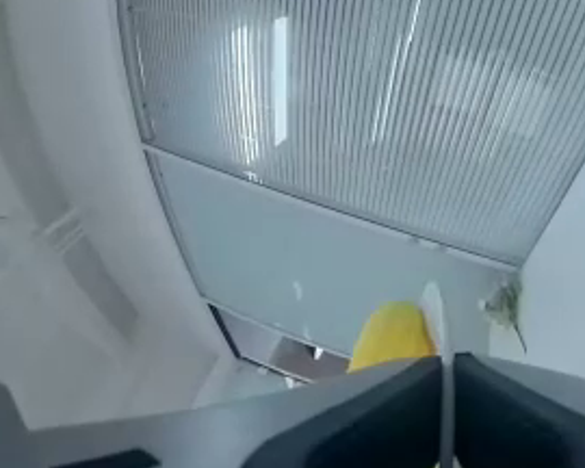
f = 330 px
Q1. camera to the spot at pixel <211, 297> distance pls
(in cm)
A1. The spot at pixel <211, 297> sits about 235.5 centimeters away.

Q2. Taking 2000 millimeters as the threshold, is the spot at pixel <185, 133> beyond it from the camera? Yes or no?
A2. no

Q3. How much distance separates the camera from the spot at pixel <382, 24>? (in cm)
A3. Estimated at 68.3 centimeters.

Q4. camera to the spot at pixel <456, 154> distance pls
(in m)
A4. The camera is 0.792 meters from the spot at pixel <456, 154>.

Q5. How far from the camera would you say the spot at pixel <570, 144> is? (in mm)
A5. About 587 millimeters.

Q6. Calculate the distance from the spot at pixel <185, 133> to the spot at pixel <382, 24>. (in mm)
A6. About 908 millimeters.

